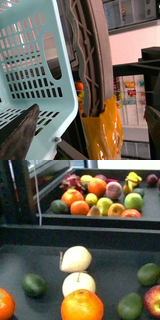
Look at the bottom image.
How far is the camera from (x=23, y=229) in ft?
3.650

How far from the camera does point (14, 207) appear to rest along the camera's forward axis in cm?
114.9

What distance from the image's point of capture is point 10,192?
1125 millimetres

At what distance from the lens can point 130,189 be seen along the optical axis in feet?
5.021

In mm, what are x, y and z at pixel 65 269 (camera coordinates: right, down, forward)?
(-41, 87, 912)

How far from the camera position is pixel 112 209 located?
50.75 inches

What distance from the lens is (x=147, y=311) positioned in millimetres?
694

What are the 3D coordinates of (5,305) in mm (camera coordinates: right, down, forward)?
(-170, 156, 737)

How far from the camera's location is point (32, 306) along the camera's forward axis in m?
0.800

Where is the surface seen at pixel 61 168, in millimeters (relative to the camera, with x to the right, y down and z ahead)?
(-94, -395, 1772)

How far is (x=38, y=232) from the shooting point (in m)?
1.099

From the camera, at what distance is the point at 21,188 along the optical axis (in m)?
1.134
